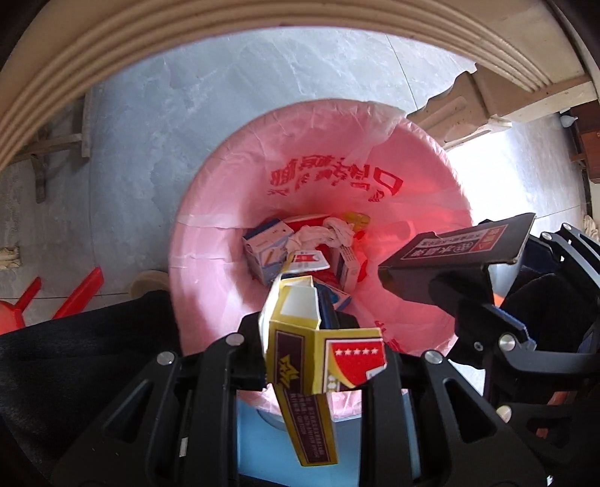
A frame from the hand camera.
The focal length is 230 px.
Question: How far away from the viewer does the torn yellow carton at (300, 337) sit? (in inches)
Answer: about 2.6 in

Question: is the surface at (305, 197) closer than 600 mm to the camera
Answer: yes

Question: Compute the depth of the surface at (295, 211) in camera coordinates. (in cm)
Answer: about 34.7 cm

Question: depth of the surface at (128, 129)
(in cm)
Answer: about 35.9 cm

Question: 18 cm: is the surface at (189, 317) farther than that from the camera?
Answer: no

